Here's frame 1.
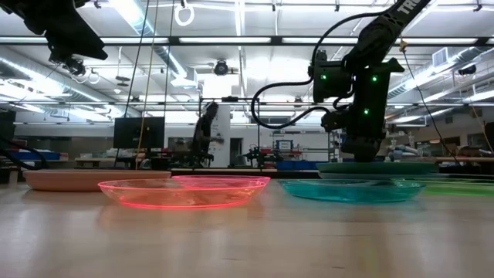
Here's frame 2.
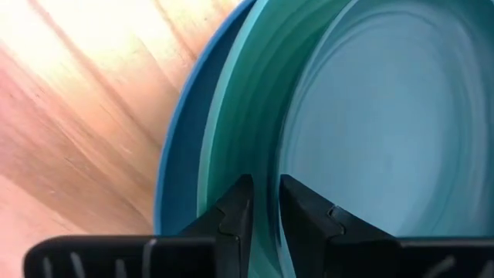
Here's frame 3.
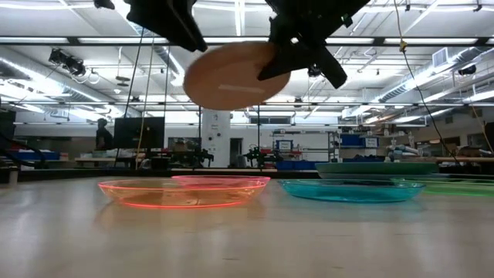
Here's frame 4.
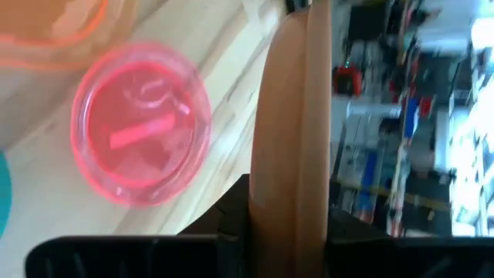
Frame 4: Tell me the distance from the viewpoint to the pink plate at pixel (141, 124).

approx. 0.243 metres

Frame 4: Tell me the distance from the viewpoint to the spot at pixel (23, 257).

approx. 0.175 metres

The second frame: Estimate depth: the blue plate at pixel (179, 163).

approx. 0.102 metres

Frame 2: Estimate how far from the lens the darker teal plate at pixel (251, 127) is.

approx. 0.113 metres

